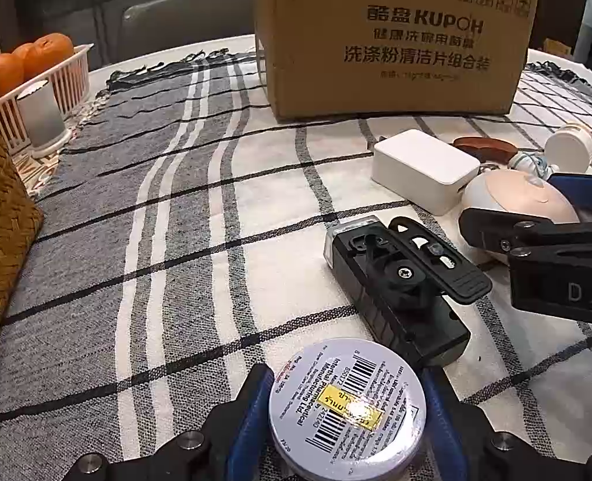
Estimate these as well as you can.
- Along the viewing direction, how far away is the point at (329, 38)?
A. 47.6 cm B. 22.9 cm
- B. 22.9 cm
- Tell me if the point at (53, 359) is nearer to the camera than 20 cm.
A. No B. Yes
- B. Yes
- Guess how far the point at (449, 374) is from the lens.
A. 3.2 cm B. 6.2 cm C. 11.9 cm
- C. 11.9 cm
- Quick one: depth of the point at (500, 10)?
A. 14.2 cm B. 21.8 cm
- B. 21.8 cm
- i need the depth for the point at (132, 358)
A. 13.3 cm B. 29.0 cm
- A. 13.3 cm
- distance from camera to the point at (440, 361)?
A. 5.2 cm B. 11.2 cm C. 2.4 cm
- B. 11.2 cm
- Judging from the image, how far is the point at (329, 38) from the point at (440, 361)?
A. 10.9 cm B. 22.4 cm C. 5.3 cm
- B. 22.4 cm
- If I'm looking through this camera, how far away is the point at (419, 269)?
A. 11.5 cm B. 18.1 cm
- A. 11.5 cm
